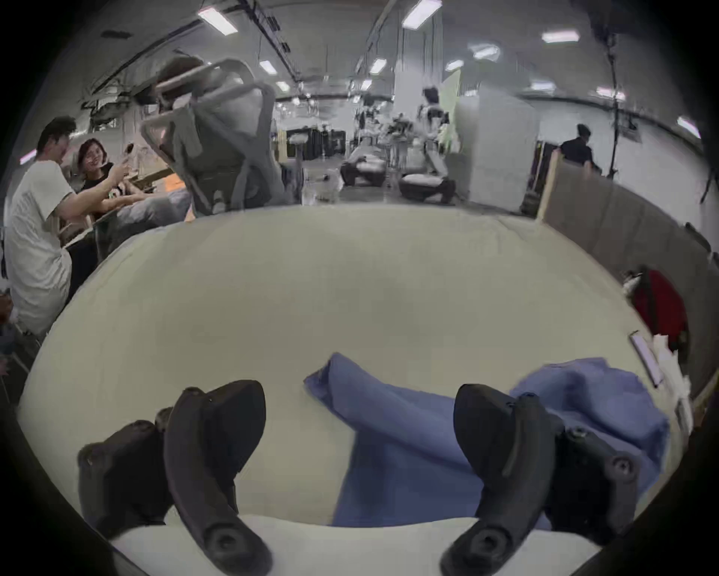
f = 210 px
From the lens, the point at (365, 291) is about 31.8 cm away.
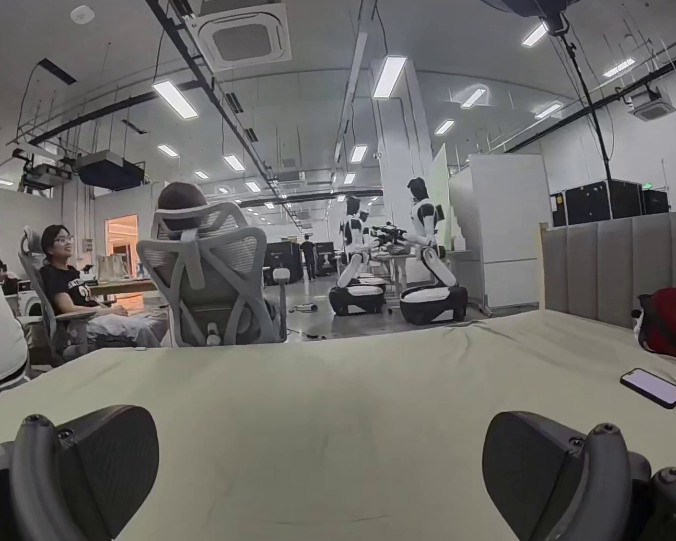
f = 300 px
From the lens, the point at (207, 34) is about 225.4 cm away.
